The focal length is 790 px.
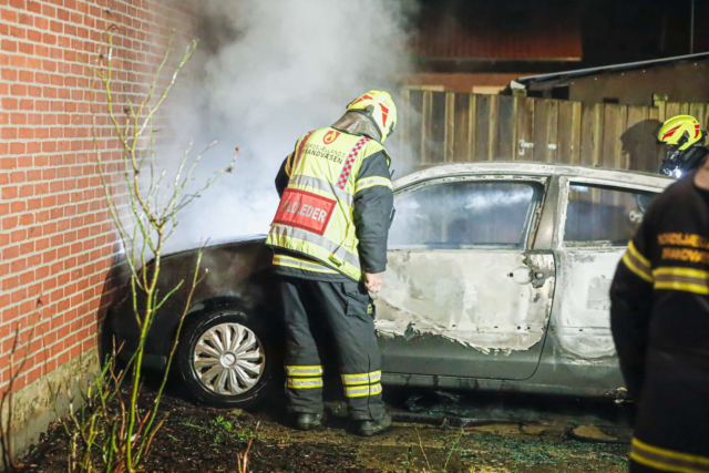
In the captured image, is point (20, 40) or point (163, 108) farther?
point (163, 108)

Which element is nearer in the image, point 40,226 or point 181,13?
point 40,226

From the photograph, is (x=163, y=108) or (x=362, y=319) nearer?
(x=362, y=319)

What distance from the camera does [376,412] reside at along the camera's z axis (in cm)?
482

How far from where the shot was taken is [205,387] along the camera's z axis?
5.18 metres

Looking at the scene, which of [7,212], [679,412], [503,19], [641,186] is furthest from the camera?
[503,19]

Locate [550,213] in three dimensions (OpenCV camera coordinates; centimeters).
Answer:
(123, -15, 499)

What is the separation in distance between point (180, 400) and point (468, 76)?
32.6ft

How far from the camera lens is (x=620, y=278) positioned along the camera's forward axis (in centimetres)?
246

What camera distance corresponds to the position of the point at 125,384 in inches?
228

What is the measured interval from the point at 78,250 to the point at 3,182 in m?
1.02

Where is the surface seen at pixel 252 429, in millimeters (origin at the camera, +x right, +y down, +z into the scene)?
(-631, 1187, 4895)

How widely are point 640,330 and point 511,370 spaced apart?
2.55 m

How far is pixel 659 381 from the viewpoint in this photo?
2.28 m

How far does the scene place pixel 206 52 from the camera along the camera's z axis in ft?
27.1

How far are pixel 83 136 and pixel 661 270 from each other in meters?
3.91

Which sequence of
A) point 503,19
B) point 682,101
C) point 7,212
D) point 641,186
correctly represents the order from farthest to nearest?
1. point 503,19
2. point 682,101
3. point 641,186
4. point 7,212

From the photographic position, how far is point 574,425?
5074 mm

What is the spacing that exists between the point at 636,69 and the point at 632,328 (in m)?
8.77

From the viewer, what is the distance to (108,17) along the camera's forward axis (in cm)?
558

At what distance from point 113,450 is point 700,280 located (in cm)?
210

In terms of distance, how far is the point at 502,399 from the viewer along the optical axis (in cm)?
556

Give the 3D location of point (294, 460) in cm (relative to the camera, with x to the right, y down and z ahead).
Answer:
(-34, 124, 441)
